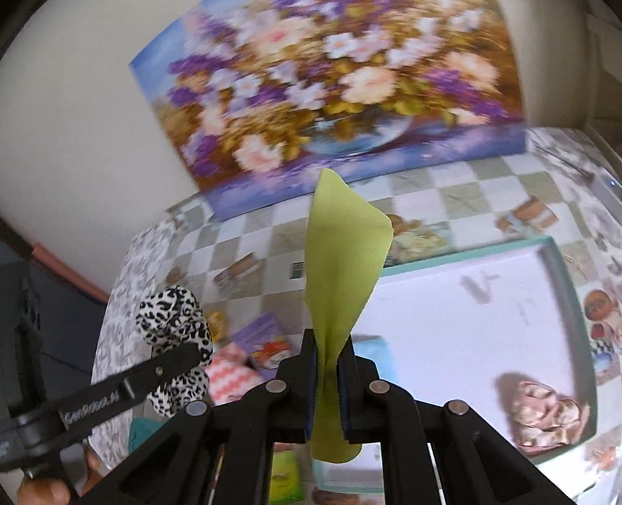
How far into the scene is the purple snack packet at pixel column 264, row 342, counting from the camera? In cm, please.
The purple snack packet at pixel column 264, row 342 sits about 28.8 cm away.
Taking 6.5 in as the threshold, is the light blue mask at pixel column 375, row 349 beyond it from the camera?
yes
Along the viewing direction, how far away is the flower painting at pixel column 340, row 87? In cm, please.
Looks like 30.6 cm.
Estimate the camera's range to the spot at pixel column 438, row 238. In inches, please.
The spot at pixel column 438, row 238 sits about 11.4 in away.
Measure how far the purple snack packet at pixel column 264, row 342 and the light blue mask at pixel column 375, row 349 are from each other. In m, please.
About 0.130 m apart.
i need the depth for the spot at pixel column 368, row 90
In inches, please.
Roughly 11.9 in.
